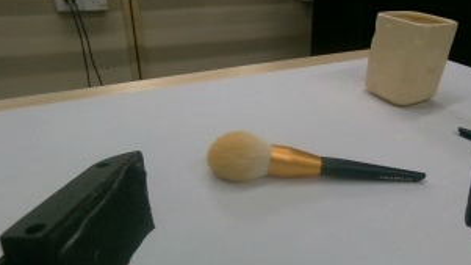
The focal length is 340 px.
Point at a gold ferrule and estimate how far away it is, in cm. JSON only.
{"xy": [293, 163], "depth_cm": 29.4}
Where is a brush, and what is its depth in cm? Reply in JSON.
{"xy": [244, 160], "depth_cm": 28.1}
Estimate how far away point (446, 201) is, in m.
0.288
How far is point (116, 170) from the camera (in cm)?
8.0
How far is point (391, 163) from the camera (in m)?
0.334
